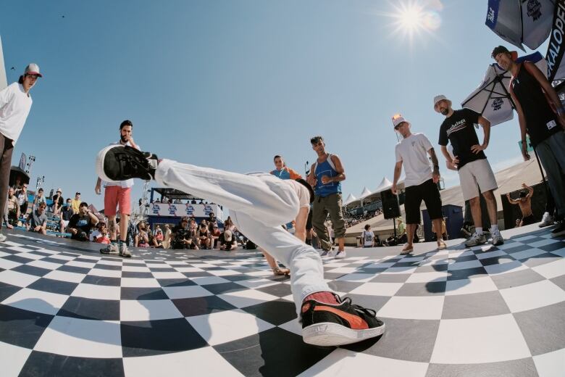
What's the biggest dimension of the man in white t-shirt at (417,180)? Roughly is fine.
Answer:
5ft.
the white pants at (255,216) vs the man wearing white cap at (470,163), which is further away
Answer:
The man wearing white cap.
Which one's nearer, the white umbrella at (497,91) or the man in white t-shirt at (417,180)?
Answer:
The man in white t-shirt.
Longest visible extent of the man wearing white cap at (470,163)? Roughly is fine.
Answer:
5ft.
